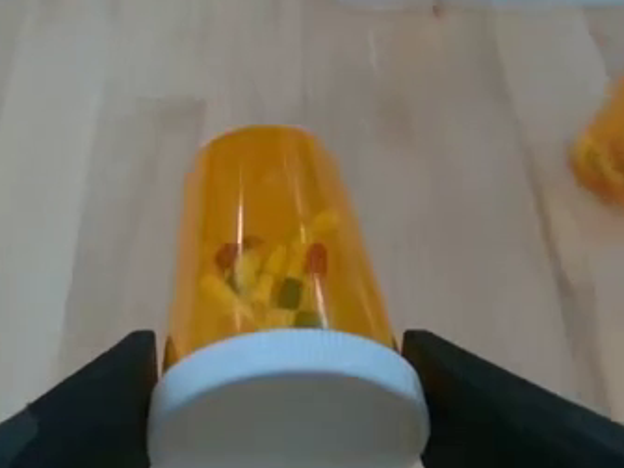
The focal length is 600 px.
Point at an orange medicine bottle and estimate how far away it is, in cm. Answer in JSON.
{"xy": [288, 411], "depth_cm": 8.6}
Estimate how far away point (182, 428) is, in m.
0.088
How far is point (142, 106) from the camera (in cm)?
27.4
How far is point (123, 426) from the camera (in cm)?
8.2
